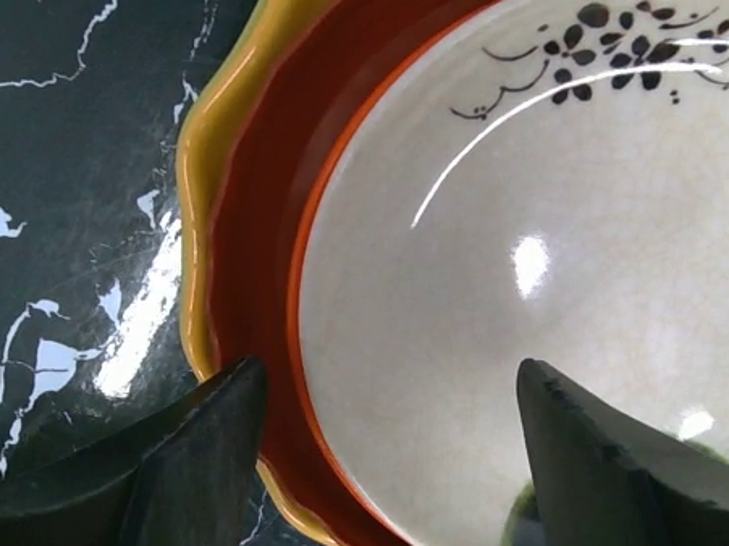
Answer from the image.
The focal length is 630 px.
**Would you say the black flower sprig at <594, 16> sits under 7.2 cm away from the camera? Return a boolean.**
False

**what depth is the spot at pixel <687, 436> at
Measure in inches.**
The camera is 6.3 in from the spot at pixel <687, 436>.

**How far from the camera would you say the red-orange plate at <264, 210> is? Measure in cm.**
That's 14.5 cm.

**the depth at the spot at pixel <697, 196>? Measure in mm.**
About 153 mm from the camera.

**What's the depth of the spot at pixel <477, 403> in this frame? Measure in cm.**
It's about 16.1 cm away.

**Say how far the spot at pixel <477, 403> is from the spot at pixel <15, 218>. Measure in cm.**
About 14.9 cm apart.

